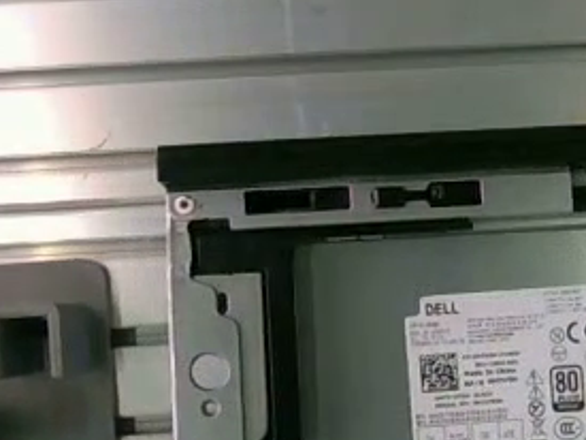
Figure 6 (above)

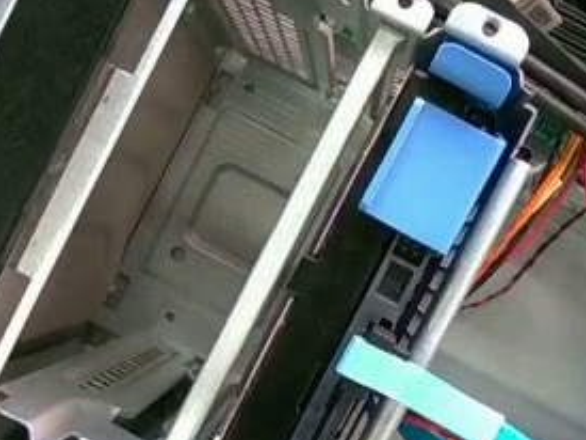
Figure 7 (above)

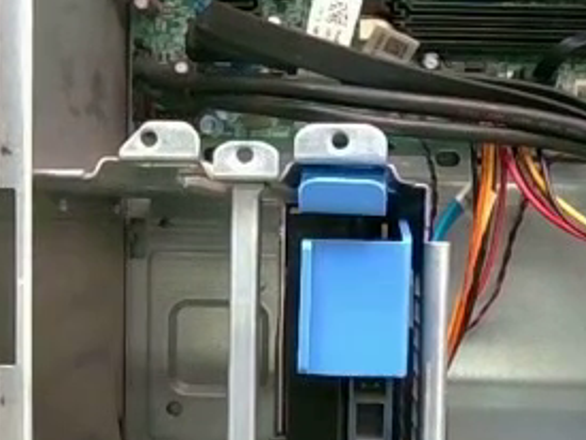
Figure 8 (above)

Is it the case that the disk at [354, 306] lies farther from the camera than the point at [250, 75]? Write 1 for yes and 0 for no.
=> 0
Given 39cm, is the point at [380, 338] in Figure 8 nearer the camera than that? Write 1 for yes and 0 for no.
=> 1
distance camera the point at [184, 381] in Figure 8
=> Roughly 31.6cm.
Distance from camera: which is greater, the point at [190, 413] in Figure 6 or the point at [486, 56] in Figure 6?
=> The point at [486, 56] in Figure 6.
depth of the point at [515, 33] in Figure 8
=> Roughly 29.1cm.
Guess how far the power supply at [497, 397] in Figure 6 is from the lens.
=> Roughly 21.9cm.
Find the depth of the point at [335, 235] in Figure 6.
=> Roughly 22.1cm.
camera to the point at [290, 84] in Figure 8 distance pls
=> Roughly 23.6cm.
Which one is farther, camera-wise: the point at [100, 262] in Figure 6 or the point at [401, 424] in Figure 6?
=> The point at [100, 262] in Figure 6.
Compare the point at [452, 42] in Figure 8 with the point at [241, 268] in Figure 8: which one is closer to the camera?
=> The point at [241, 268] in Figure 8.
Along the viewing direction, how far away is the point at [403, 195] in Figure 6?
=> Roughly 21.4cm.
